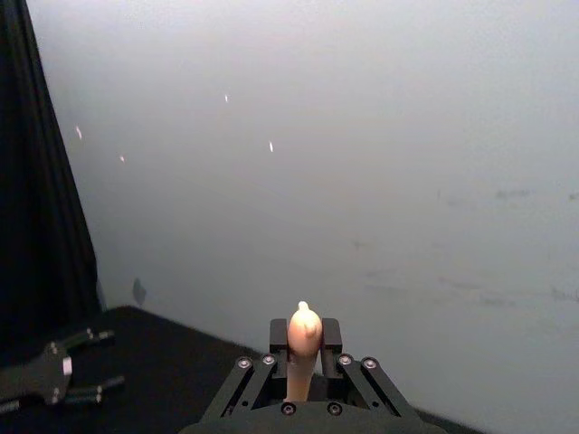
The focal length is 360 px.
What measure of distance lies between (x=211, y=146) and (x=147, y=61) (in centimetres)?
22.0

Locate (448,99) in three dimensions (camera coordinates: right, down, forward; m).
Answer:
(0.168, -0.123, 0.370)

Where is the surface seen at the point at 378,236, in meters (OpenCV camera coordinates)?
(0.116, 0.024, 0.453)

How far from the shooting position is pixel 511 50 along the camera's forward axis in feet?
1.078

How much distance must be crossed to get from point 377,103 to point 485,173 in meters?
0.141

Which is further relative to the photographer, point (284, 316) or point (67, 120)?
point (67, 120)

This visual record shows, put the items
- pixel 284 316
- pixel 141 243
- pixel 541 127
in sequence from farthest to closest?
pixel 141 243, pixel 284 316, pixel 541 127

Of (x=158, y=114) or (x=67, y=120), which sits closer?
(x=158, y=114)

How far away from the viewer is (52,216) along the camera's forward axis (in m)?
0.920

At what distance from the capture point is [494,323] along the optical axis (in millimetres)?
391

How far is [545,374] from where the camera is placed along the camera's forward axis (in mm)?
371

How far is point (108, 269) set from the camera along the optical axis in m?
0.950

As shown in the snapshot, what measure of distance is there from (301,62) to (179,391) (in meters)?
0.516

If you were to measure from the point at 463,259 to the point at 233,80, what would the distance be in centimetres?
40.5

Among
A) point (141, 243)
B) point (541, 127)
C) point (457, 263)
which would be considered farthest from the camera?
point (141, 243)

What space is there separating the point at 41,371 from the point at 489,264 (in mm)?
511

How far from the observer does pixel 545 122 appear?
32.6 cm

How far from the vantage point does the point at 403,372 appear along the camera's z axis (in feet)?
1.557

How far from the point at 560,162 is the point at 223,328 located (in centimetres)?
59.3

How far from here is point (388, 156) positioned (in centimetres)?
42.2

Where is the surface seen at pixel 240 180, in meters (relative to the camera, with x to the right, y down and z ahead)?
(-0.077, -0.060, 0.579)

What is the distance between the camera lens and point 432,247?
414 millimetres

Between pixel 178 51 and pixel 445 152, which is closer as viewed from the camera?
pixel 445 152
